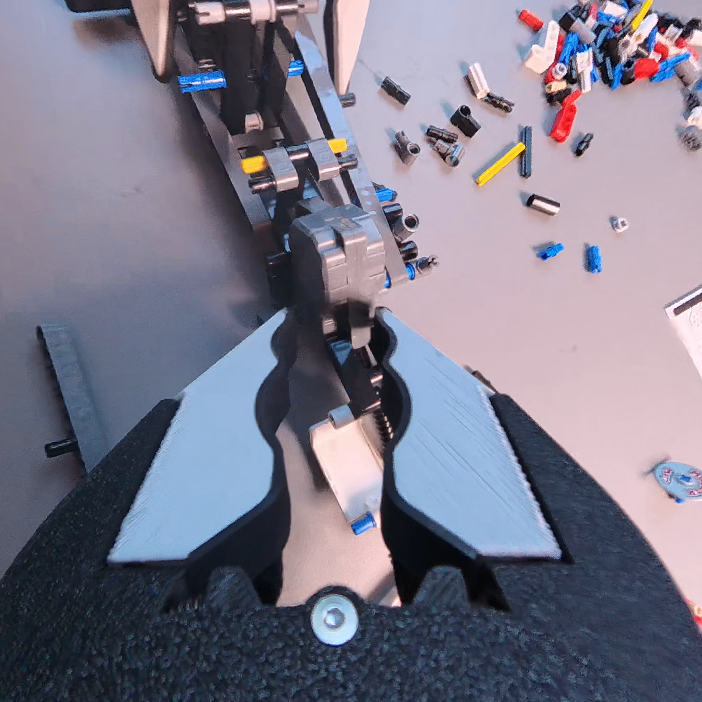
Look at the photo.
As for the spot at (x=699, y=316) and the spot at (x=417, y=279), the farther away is the spot at (x=699, y=316).
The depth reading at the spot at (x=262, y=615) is 0.051 m.
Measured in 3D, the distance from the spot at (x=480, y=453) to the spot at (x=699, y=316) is 0.247 m.
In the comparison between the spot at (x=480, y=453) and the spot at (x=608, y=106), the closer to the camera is the spot at (x=480, y=453).
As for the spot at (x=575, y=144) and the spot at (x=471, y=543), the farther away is the spot at (x=575, y=144).
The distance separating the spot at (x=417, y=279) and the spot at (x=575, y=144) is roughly 0.141 m.
